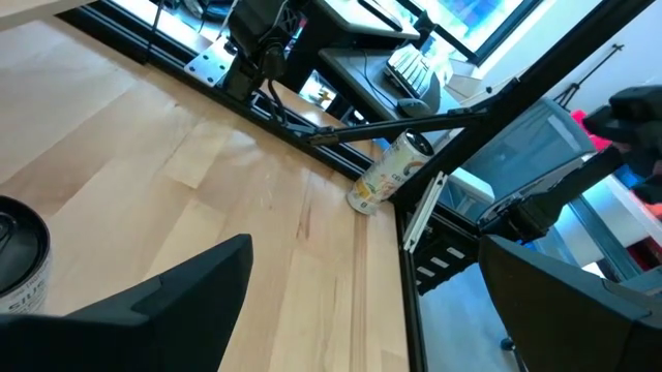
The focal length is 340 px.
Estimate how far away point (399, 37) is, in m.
1.062
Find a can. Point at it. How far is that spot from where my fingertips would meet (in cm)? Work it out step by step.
Where the fingertips would meet: at (365, 248), depth ≈ 11.0 cm
Can: at (408, 154), depth ≈ 48.7 cm
Ahead = object depth - fingertip depth = 48.7 - 11.0 = 37.7 cm
Right of the fingertips ≈ 9.7 cm
Down from the fingertips ≈ -7.0 cm
Total distance = √(ahead² + right² + down²) = √(37.7² + 9.7² + (-7.0)²) = 39.6 cm
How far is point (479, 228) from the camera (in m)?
0.743
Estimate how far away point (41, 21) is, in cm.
43.5
